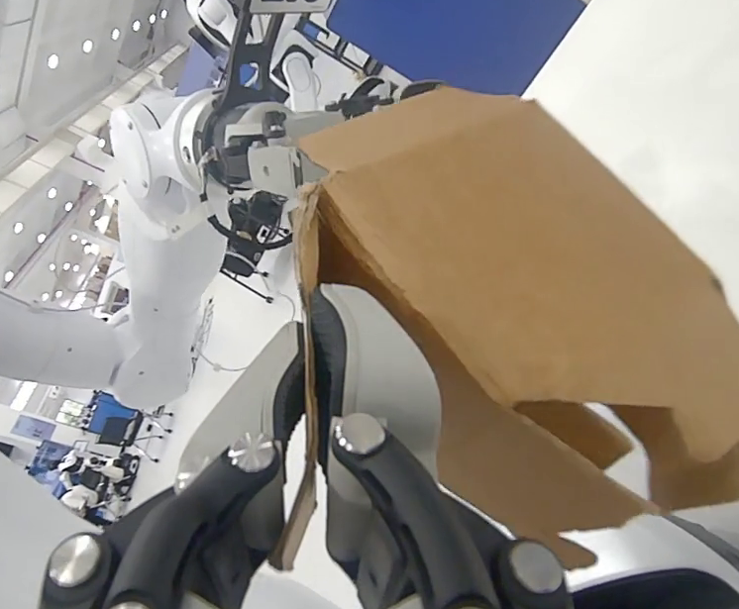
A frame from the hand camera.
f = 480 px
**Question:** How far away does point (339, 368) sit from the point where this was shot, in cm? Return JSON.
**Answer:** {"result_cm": 9.7}

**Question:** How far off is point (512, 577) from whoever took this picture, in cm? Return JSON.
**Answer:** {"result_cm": 6.7}

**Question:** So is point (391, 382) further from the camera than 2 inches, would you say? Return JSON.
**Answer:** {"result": true}

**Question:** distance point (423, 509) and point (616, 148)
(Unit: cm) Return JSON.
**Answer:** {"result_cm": 50.8}

